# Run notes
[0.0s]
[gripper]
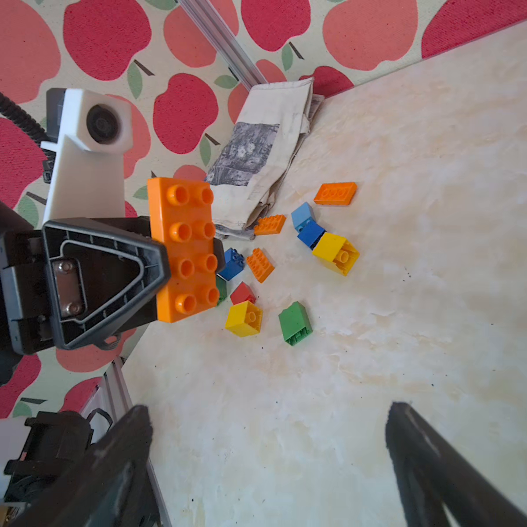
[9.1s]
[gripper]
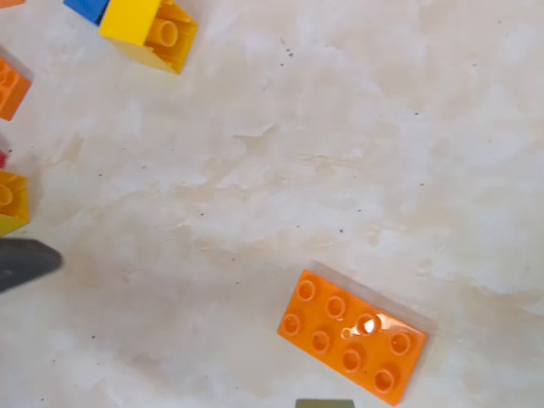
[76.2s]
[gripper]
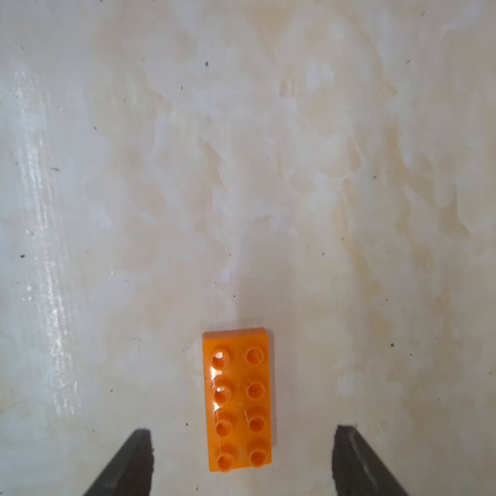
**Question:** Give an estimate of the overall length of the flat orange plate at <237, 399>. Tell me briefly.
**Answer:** Around 6.5 centimeters, longest side.

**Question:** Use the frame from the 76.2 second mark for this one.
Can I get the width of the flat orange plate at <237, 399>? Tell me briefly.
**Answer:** 3.2 centimeters or so.

